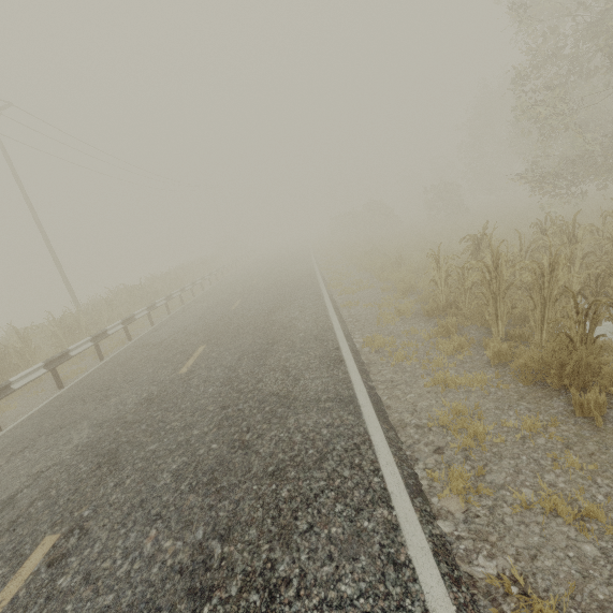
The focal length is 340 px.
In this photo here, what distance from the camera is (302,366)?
6623 mm

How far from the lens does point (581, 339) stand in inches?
171

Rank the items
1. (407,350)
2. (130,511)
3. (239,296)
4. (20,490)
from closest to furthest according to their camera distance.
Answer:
(130,511)
(20,490)
(407,350)
(239,296)

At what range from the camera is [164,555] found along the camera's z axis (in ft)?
10.2

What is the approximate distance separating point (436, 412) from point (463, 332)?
2.88m

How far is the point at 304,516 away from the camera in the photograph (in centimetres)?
323

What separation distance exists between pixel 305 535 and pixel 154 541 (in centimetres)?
148

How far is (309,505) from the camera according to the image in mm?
3352

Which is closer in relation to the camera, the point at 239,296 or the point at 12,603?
the point at 12,603

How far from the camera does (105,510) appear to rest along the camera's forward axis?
12.7 ft

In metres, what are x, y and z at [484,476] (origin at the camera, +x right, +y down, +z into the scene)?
(1.80, 1.71, 3.46)

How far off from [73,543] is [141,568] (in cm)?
101

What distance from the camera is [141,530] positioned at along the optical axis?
3.46 metres

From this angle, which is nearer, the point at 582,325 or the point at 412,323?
the point at 582,325

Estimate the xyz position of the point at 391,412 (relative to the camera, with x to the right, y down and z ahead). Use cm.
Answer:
(119, 149, 480)

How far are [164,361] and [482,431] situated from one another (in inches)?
295

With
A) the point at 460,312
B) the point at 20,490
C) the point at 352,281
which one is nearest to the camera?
the point at 20,490

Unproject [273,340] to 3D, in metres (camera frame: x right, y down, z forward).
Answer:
(-0.82, 0.85, 8.48)

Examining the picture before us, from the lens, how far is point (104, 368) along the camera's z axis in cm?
979

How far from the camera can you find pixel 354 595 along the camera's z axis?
8.17ft

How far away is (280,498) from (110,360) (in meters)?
9.24

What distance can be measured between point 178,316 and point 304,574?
1369 cm
